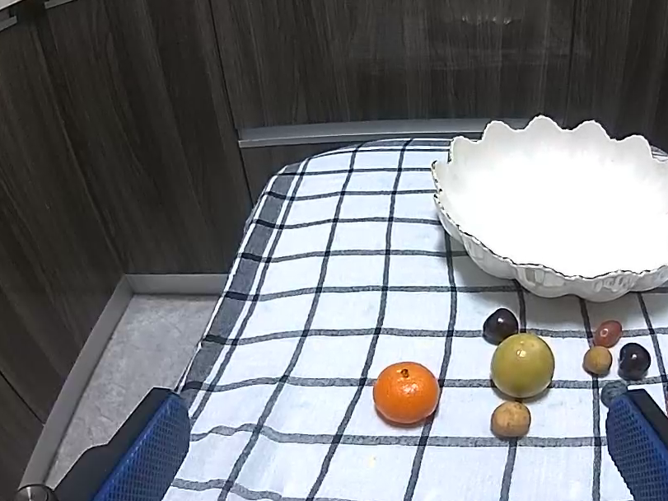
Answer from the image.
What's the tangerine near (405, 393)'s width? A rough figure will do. 46 millimeters
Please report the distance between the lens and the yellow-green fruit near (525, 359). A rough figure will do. 348 millimeters
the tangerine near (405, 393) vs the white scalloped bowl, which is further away the white scalloped bowl
